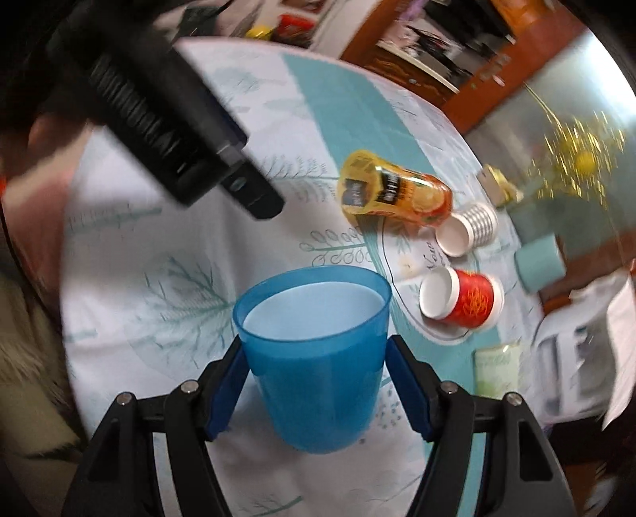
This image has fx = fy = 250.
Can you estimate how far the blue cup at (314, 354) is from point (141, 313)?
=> 13.1 cm
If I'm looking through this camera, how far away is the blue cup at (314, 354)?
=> 8.6 cm
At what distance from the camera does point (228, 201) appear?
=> 19.1 cm
